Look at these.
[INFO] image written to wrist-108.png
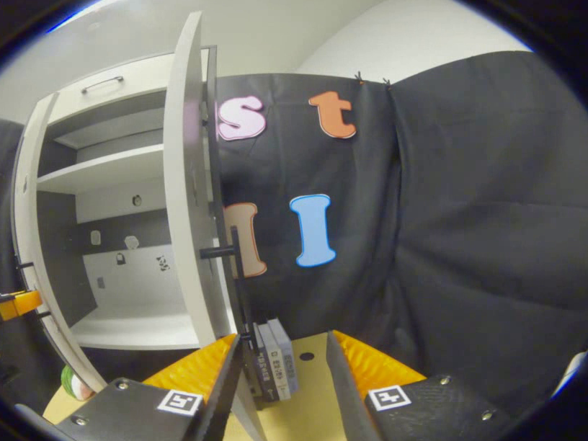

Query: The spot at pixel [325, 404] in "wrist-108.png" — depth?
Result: Roughly 45 cm.
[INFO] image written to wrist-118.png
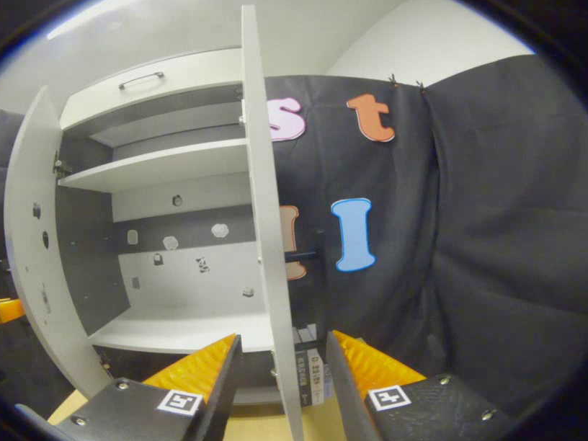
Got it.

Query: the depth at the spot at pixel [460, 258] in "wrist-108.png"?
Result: Roughly 62 cm.
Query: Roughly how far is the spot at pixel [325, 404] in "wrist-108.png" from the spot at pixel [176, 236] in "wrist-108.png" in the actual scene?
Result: Roughly 68 cm.
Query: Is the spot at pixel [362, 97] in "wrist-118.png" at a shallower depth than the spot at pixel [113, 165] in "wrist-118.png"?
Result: No.
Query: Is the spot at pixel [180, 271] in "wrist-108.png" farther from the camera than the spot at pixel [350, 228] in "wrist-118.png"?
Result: No.
